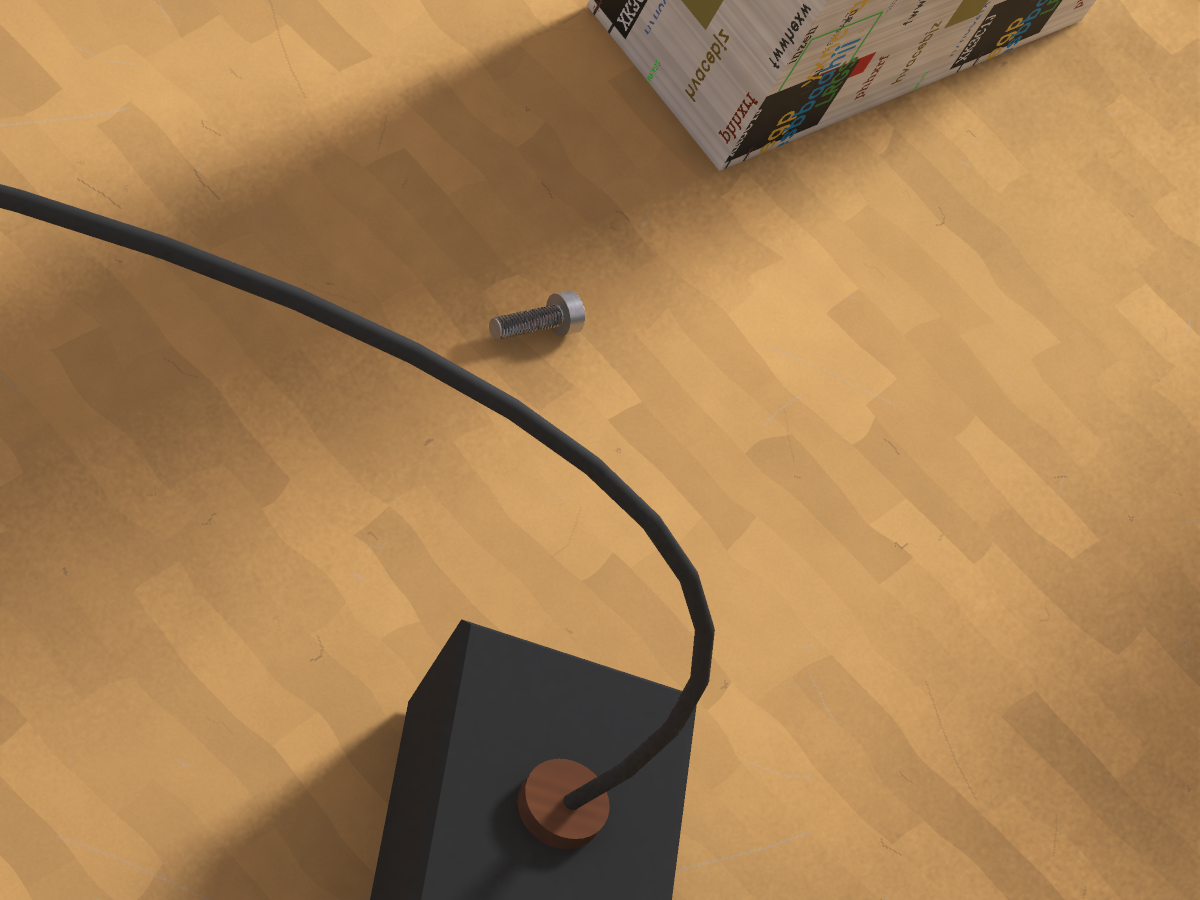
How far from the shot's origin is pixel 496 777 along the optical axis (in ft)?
2.375

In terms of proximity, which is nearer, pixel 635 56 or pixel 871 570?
pixel 871 570

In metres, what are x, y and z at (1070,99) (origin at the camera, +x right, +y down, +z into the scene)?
(0.141, -0.105, 0.986)

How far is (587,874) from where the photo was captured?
0.719 m

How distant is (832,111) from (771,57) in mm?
55

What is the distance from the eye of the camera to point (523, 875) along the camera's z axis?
0.712m

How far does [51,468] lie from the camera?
77.8 centimetres

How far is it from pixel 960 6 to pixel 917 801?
241 mm

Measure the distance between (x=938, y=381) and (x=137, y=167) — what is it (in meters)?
0.227

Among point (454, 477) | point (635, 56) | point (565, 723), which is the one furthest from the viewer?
point (635, 56)

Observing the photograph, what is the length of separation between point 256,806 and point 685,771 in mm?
98

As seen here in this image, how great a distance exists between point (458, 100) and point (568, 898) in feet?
0.871

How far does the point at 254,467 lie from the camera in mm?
800

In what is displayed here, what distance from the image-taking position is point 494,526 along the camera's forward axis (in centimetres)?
81.7

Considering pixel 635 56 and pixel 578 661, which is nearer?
pixel 578 661

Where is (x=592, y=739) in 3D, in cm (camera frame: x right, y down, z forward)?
(-0.2, 6.5, 73.9)

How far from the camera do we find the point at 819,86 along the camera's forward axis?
90.8 cm

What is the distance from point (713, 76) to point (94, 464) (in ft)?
0.721

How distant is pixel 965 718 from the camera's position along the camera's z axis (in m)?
0.838

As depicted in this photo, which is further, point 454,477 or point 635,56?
point 635,56

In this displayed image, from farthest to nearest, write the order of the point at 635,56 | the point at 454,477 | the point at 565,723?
1. the point at 635,56
2. the point at 454,477
3. the point at 565,723

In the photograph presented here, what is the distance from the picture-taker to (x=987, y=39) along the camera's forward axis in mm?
965

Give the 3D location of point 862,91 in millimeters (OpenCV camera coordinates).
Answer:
(75, -102, 934)
